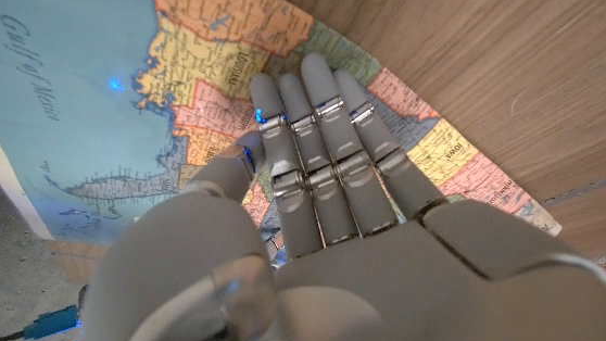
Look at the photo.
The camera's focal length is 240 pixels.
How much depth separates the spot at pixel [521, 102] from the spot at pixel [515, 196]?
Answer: 0.073 meters
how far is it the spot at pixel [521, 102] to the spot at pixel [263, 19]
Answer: 0.165 meters
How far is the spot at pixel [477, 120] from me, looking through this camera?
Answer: 0.165 meters
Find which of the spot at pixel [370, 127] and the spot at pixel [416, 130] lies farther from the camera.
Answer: The spot at pixel [416, 130]
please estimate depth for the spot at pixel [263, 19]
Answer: 0.122 meters
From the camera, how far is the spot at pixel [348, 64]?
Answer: 0.138 meters
